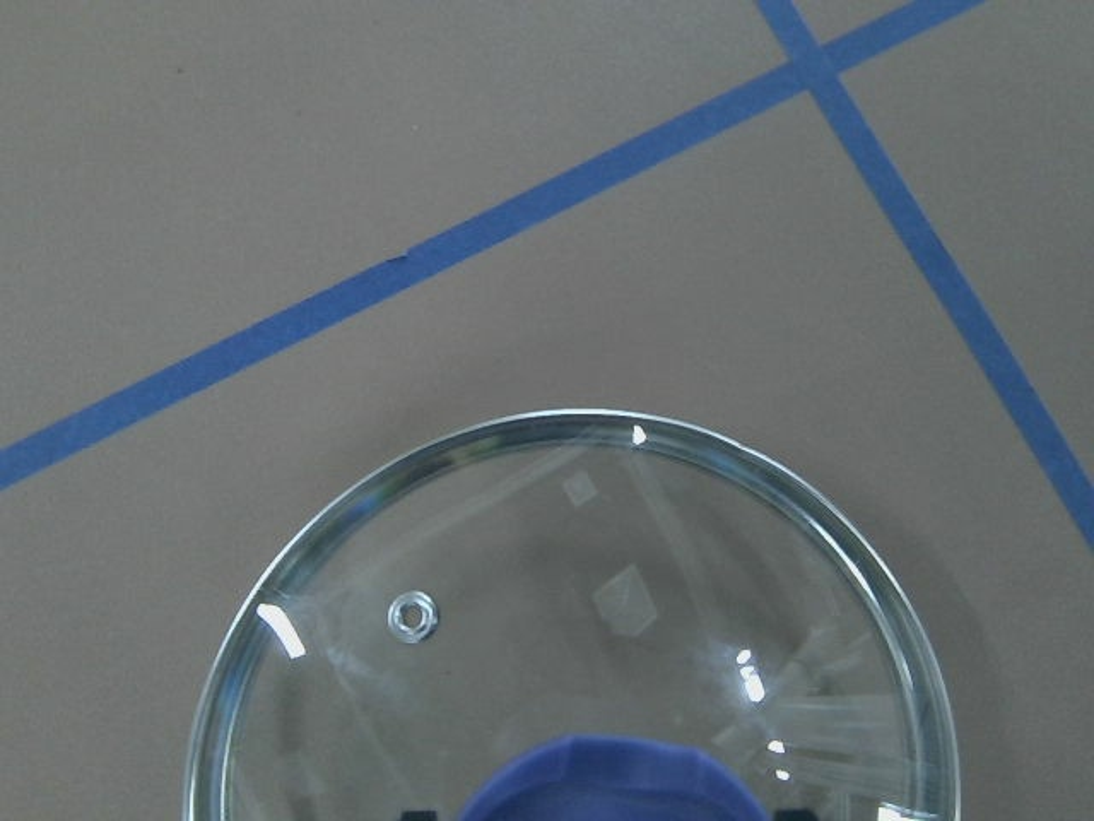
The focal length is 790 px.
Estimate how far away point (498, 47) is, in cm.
23.4
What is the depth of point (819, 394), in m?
0.223
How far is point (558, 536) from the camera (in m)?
0.212
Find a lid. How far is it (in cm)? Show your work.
Pixel: (621, 585)
Edges: (238, 615), (913, 615)
Apparent size = 913 − 238 = 675 px
Physical size ≈ 17.4 cm
Depth = focal length × physical size / apparent size = 790 × 17.4 / 675 = 20.4 cm
